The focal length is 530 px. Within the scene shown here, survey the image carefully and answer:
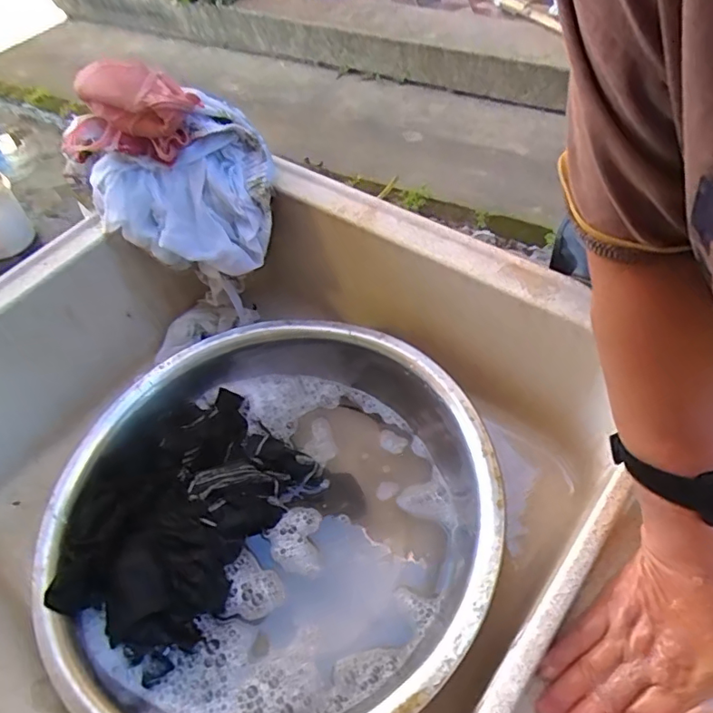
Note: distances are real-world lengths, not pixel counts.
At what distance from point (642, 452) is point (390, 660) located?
0.280 m

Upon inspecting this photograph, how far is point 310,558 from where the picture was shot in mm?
516

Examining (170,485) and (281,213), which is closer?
(170,485)

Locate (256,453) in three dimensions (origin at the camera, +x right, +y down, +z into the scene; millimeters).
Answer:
(-109, 105, 579)

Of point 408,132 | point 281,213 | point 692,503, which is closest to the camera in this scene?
point 692,503

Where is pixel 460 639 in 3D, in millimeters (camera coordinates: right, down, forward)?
(76, 208, 391)

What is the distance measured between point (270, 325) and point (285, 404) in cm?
9.4

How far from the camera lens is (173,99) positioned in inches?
20.07

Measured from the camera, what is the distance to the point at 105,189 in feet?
1.851

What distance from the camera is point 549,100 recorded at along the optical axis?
7.289ft

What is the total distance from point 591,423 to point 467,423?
0.119m

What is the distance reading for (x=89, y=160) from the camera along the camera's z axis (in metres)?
0.581

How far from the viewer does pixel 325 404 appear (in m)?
0.621

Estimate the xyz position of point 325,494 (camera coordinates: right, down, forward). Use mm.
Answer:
(-33, 144, 556)

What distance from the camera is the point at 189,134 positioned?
1.804 feet

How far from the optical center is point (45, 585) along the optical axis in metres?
0.463

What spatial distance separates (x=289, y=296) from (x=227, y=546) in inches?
12.95

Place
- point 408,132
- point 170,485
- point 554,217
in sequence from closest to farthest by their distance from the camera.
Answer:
1. point 170,485
2. point 554,217
3. point 408,132

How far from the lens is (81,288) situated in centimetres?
57.5

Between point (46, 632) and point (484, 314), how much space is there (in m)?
0.475

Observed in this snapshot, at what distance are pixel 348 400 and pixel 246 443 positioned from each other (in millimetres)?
126

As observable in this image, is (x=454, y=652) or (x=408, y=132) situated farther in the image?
(x=408, y=132)
